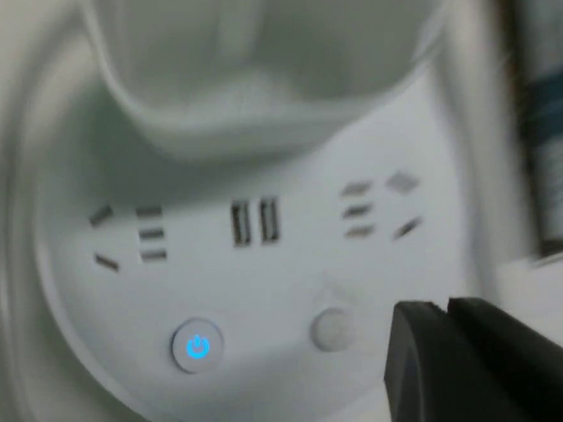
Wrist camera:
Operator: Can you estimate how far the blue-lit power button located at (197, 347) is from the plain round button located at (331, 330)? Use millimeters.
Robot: 43 millimeters.
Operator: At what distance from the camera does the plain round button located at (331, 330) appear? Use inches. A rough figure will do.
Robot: 7 inches.
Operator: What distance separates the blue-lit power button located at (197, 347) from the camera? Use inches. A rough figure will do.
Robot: 7 inches.
